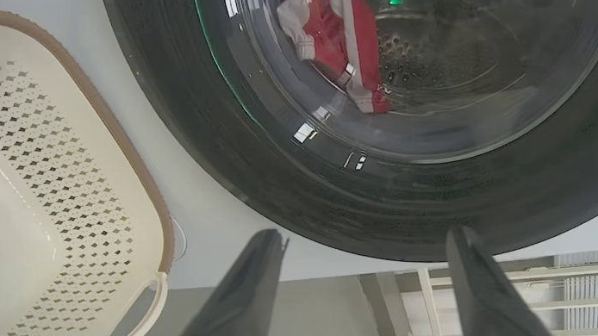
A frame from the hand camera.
Input: does the camera sit more than 30 cm from pixel column 274, row 123
Output: yes
Input: Give the depth of pixel column 227, row 27 relative to the camera.
Output: 36.6 cm or so.
Input: Is the distance from the camera to pixel column 152, row 69 smaller than the distance from the camera to pixel column 140, row 208?
Output: yes
Input: What depth would a depth sensor at the camera report for pixel column 537, row 2?
Output: 35.8 cm, roughly.
Input: I want to know how far pixel column 564, row 23 is from the camera.
Output: Roughly 34.0 cm from the viewpoint.
Input: is the camera less than 20 cm away from pixel column 188, row 116
Output: no
